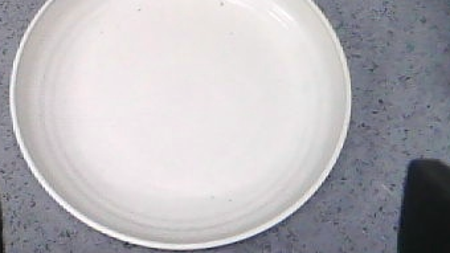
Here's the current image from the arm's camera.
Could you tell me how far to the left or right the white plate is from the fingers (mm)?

left by 7 millimeters

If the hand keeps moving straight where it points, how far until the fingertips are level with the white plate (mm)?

258 millimeters

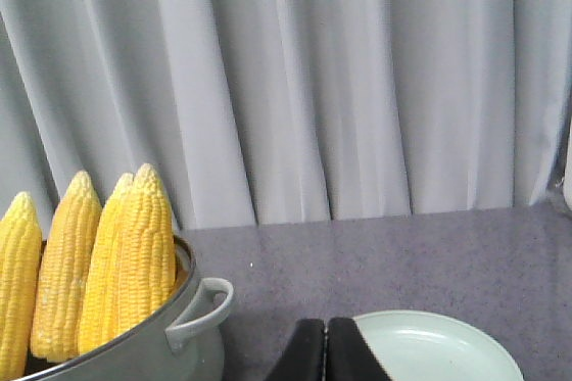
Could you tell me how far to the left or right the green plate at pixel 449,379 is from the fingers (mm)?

right by 110 millimeters

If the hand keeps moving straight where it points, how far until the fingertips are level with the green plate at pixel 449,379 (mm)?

268 millimeters

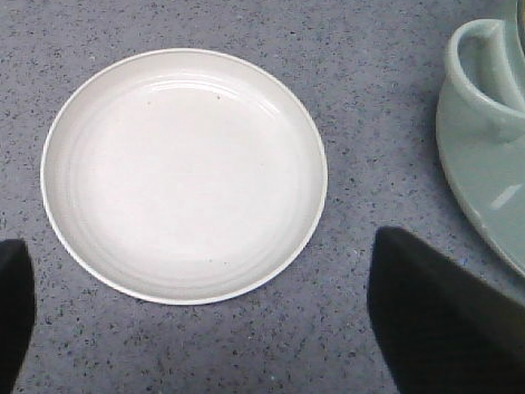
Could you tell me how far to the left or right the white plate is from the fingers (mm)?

left by 7 millimeters

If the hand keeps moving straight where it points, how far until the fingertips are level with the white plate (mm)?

259 millimeters

